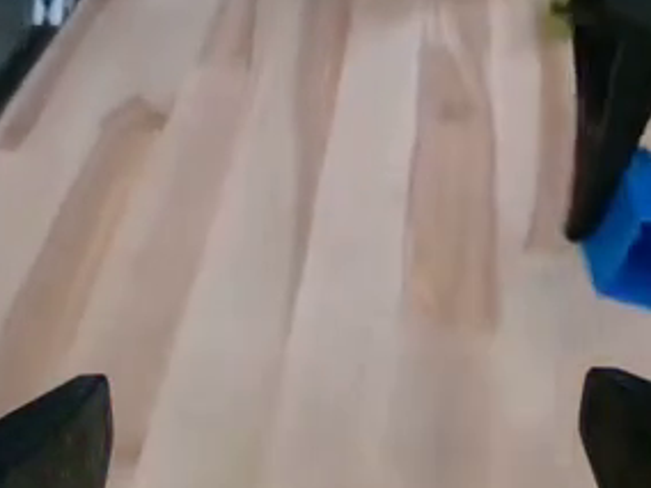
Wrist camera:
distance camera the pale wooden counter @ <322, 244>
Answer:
34.5 cm
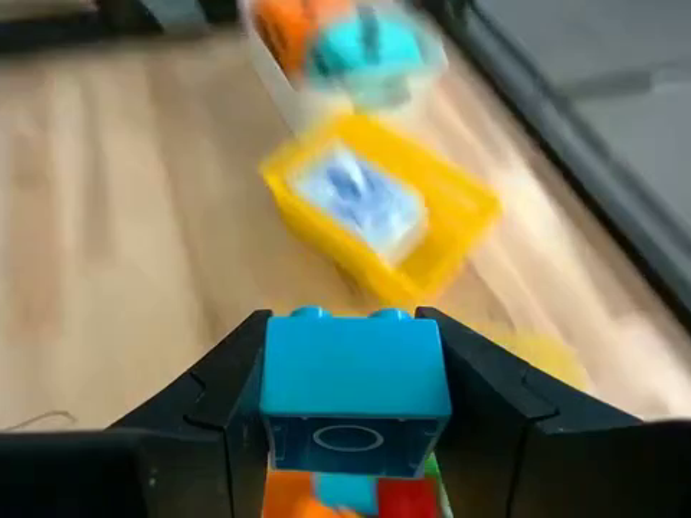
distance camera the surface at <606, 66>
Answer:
195.2 cm
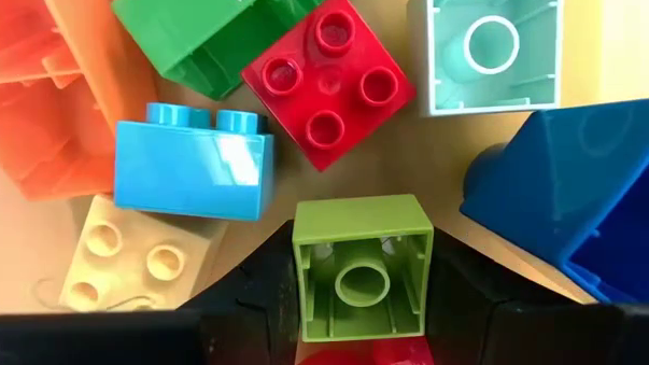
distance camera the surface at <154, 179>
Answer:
7.5 cm
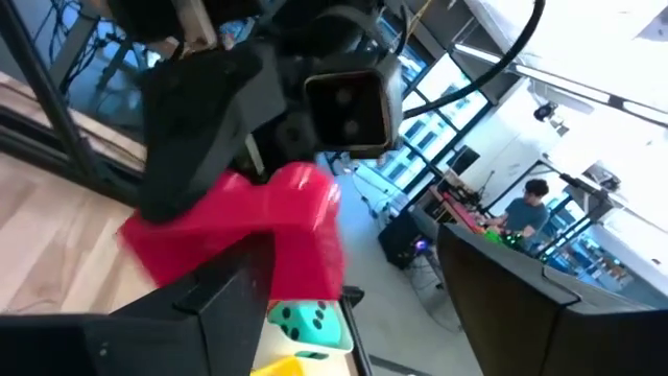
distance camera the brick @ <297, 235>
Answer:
9.3 cm
